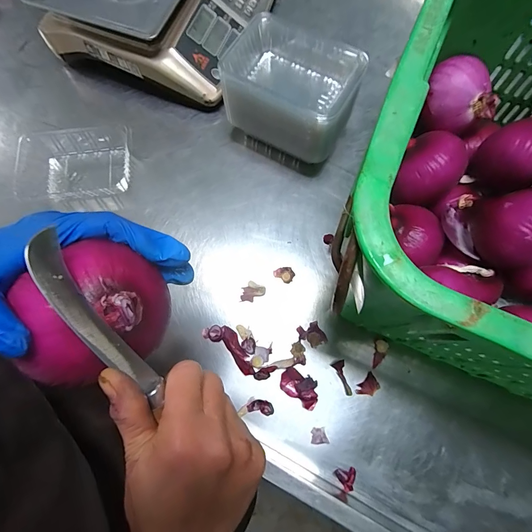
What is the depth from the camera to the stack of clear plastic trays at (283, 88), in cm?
50.6
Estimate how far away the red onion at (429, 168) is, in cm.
42.6
